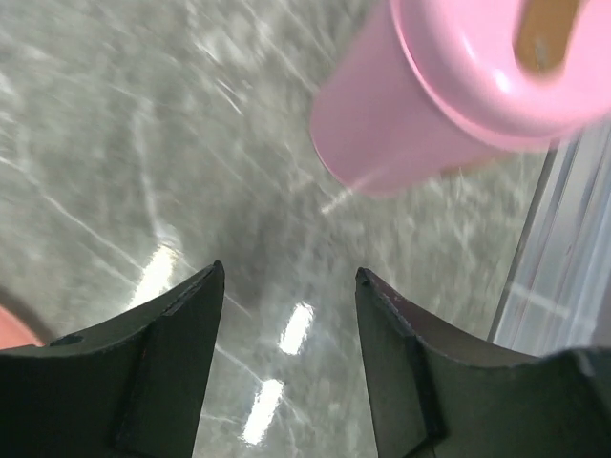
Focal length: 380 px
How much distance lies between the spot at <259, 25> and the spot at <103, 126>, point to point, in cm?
approximately 13.3 cm
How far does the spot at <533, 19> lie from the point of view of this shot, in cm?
approximately 12.5 cm
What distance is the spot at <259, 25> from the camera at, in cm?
approximately 27.5 cm
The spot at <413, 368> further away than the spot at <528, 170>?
no
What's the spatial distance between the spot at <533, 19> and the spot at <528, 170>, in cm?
approximately 22.8 cm
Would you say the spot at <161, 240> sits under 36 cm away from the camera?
yes
